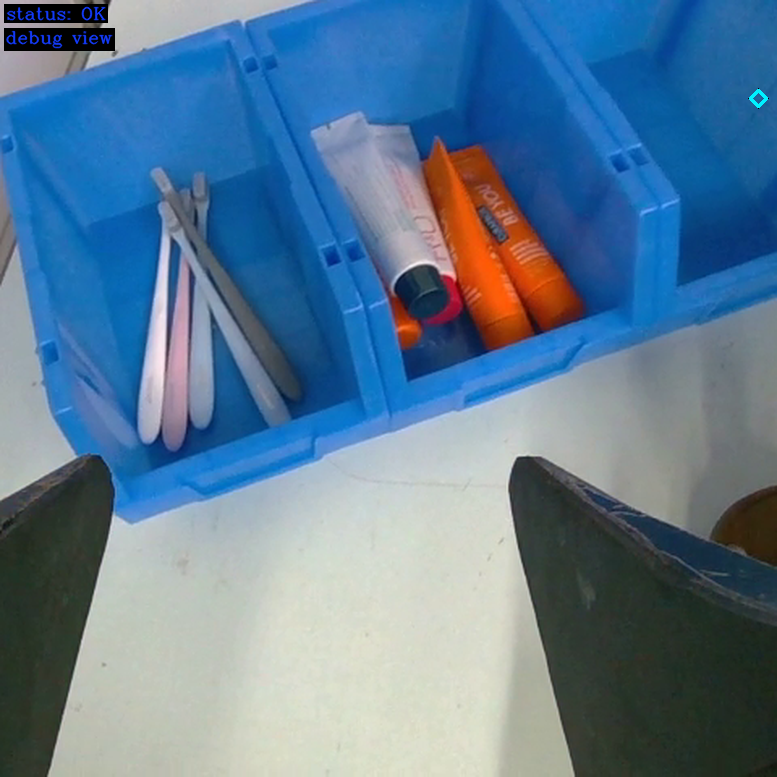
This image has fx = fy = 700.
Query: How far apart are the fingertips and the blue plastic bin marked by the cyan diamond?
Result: 44.4 centimeters
